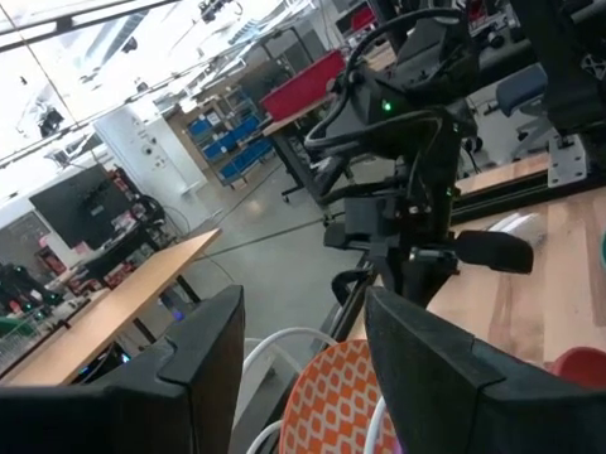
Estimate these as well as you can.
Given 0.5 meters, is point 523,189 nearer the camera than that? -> no
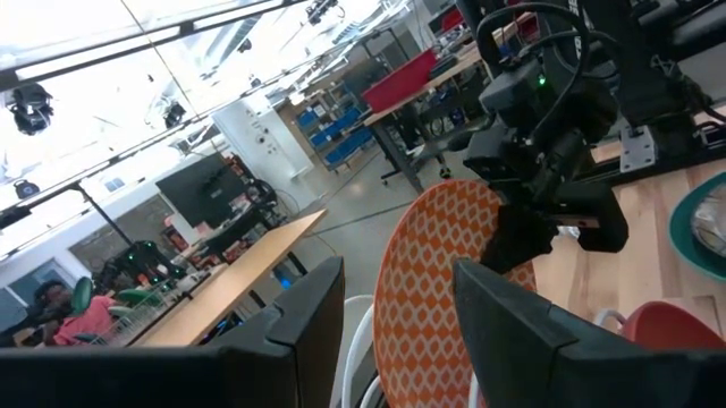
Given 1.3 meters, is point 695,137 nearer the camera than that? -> yes
